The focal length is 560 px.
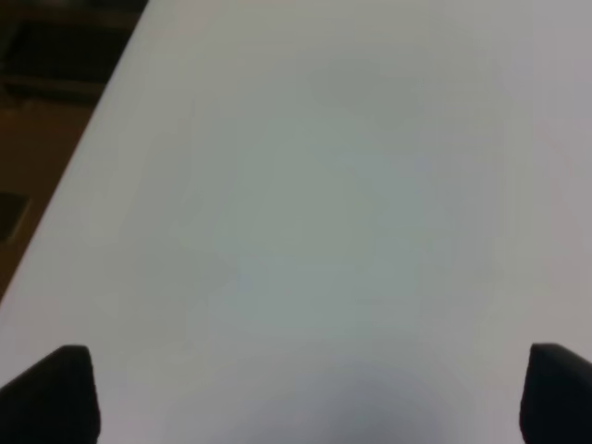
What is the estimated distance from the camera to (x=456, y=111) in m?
0.40

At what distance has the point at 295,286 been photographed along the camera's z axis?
34.0 cm

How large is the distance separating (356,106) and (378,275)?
134 mm

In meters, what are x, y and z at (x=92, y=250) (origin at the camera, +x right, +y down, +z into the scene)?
(-0.129, 0.020, 0.360)

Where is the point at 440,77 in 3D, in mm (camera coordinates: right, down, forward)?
(108, -105, 419)

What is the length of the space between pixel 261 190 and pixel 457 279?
0.14 metres

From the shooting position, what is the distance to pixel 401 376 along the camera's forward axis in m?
0.31

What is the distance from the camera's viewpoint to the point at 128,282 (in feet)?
1.14

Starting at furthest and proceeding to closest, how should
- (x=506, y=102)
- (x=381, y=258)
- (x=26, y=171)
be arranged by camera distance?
(x=26, y=171) > (x=506, y=102) > (x=381, y=258)

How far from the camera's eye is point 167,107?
418 mm

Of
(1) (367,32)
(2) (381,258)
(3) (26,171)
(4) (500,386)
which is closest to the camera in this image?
(4) (500,386)

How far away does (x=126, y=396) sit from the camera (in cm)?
31.1

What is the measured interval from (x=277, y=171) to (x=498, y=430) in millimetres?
205

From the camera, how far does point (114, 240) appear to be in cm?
36.3

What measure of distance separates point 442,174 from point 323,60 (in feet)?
0.44

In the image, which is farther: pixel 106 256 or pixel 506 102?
pixel 506 102

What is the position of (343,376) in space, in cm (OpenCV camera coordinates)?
(2.7, 8.7, 31.2)

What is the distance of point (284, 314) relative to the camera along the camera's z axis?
331 millimetres

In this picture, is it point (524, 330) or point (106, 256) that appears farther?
point (106, 256)

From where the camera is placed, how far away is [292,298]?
33.6cm

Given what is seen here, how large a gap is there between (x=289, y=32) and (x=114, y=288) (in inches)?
9.55

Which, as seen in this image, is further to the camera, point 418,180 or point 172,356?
point 418,180

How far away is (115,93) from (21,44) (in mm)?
1041
